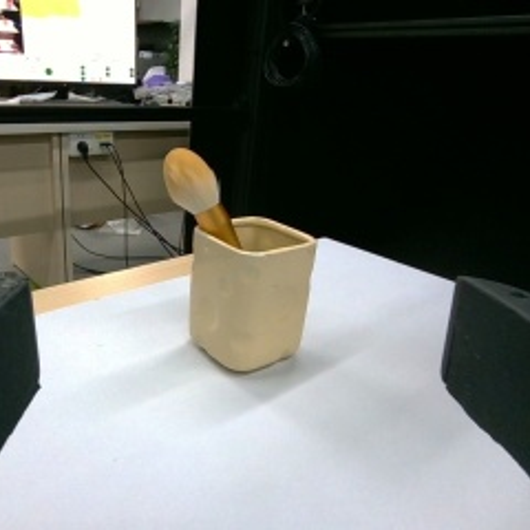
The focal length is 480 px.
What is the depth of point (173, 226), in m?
2.122
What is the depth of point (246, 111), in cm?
147.5
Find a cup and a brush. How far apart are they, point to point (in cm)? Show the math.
Cup: at (250, 283), depth ≈ 36.1 cm
Brush: at (191, 182), depth ≈ 37.5 cm
Difference in the image plane ≈ 9.1 cm
Depth difference = 37.5 - 36.1 = 1.4 cm
Distance = √(difference in the image plane² + depth difference²) = √(9.1² + 1.4²) = 9.2 cm
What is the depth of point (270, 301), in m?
0.376
